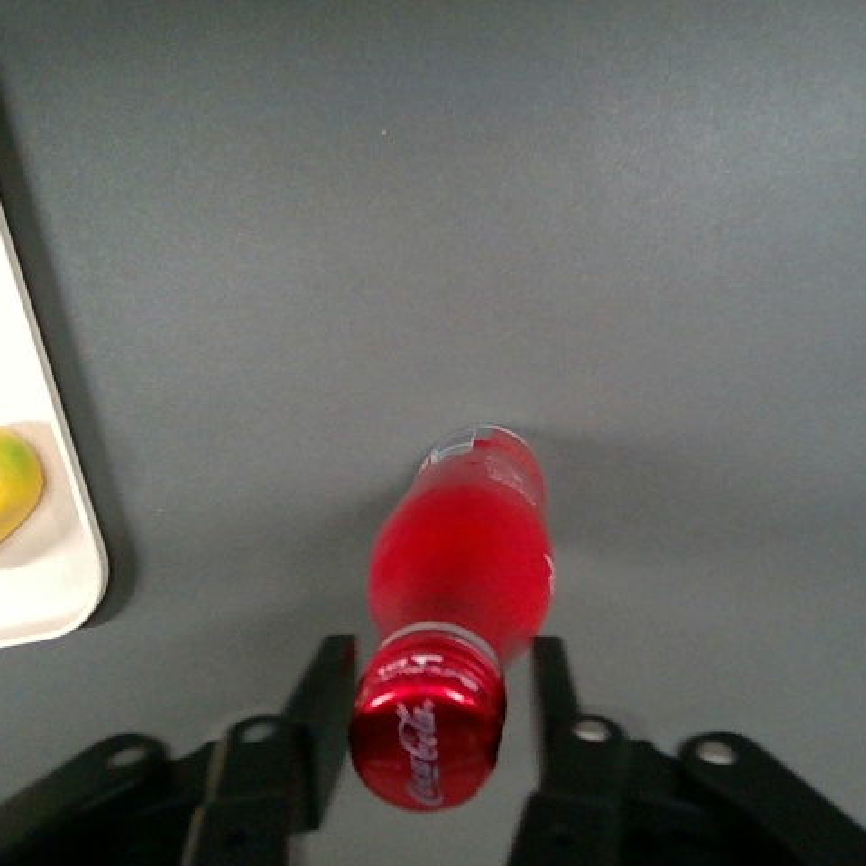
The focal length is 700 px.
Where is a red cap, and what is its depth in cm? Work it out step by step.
Location: (426, 722)
Opposite edges: (406, 806), (450, 631)
Span in pixels = √((450 - 406)² + (806 - 631)²) = 180 px
Real span ≈ 3.1 cm
Distance = focal length · real span / span in pixels = 700 · 3.1 / 180 = 12.1 cm
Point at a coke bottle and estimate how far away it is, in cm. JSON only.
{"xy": [462, 558], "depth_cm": 16.3}
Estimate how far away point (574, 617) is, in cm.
30.0
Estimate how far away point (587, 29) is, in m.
0.260
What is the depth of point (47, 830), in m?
0.087
